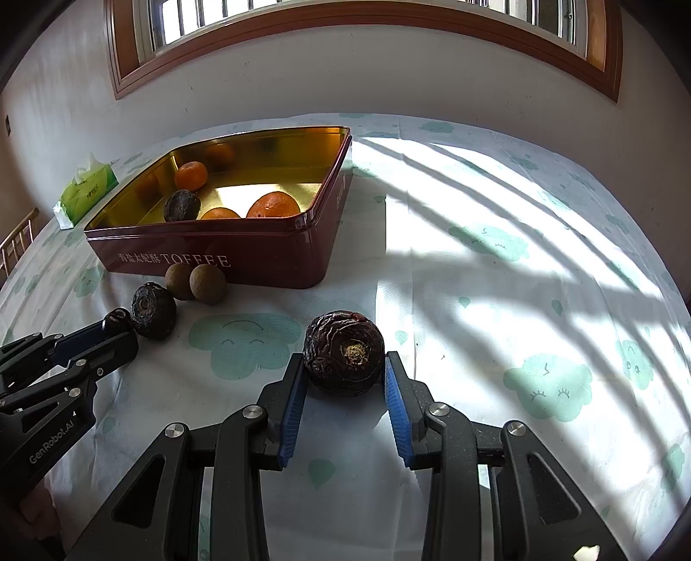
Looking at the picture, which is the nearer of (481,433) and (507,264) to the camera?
(481,433)

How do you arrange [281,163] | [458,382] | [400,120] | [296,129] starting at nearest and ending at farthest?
[458,382] → [296,129] → [281,163] → [400,120]

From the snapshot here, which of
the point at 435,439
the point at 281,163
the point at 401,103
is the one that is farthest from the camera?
the point at 401,103

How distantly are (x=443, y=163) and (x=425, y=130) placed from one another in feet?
0.487

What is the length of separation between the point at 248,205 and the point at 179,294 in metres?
0.116

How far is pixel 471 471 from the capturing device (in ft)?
0.162

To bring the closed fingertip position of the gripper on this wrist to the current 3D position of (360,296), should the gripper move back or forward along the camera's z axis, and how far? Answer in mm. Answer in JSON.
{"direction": "forward", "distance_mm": 27}

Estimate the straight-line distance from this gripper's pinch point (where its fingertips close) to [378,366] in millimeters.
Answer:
23

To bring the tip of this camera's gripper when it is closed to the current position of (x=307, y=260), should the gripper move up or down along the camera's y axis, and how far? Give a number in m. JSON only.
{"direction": "up", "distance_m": 0.055}

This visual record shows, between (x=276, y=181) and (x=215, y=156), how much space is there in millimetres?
103

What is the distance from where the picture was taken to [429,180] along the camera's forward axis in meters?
0.251

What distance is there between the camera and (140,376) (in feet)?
0.398

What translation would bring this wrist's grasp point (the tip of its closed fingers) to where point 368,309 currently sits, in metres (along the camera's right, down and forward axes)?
(0.013, -0.027, 0.021)

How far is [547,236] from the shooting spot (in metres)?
0.193

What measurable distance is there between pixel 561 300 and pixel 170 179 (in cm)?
43.0

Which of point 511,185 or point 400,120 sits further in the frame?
point 400,120

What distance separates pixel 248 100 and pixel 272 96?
0.070 meters

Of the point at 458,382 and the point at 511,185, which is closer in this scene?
the point at 458,382

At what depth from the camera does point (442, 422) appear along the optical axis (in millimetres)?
70

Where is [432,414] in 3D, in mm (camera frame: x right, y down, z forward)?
(28, 38, 74)

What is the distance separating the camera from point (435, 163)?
28.1 centimetres

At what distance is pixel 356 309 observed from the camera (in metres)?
0.150

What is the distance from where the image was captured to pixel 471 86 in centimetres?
41.3

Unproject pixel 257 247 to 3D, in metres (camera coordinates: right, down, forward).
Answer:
(-0.047, -0.025, 0.139)

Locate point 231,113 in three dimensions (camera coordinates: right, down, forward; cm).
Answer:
(-30.7, -49.0, 55.3)

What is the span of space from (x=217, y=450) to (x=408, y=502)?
0.081 m

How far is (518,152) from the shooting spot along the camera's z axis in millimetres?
341
